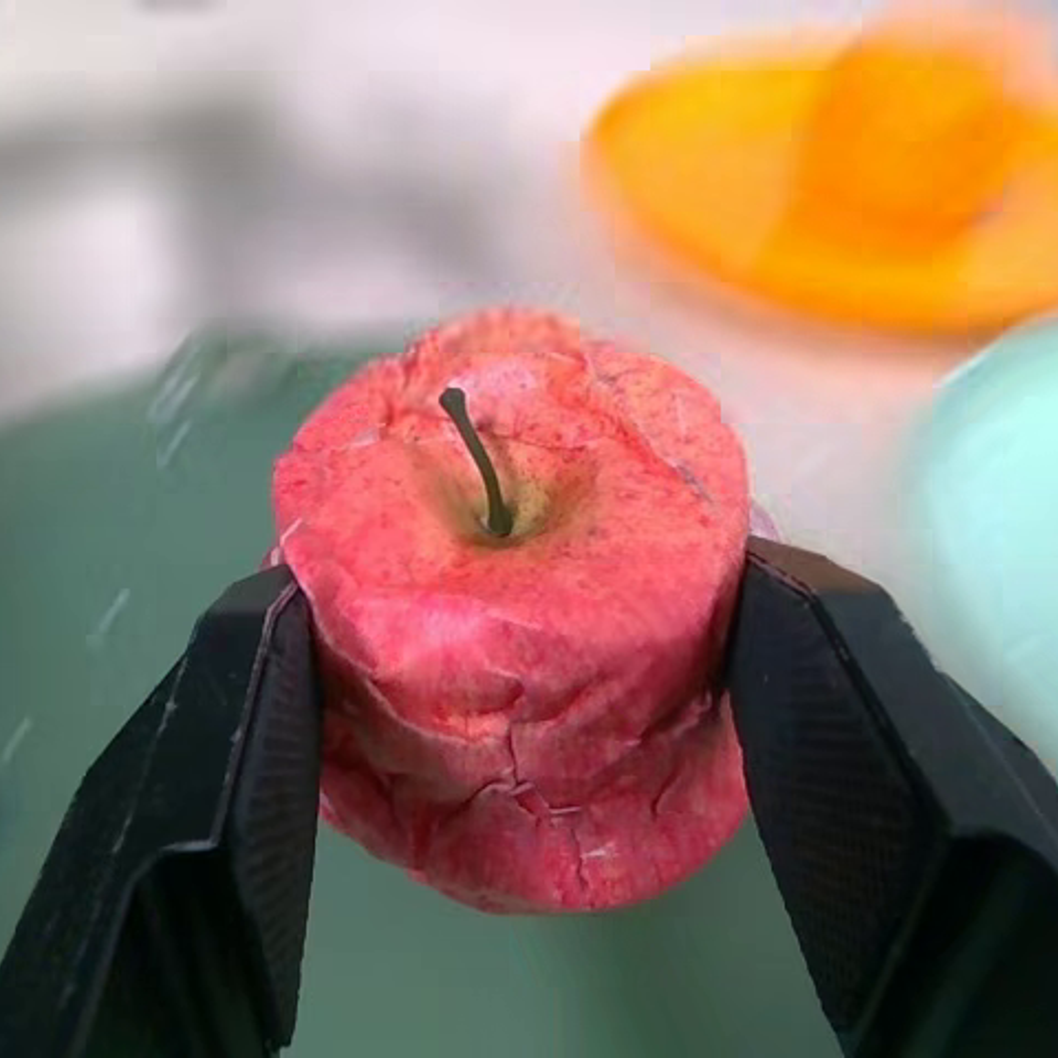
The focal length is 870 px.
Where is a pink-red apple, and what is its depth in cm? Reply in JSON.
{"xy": [534, 754], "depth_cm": 8.3}
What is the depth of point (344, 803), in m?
0.095
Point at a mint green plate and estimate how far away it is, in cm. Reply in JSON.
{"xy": [1028, 461], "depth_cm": 21.5}
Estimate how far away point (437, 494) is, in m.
0.097
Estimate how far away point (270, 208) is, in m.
0.328
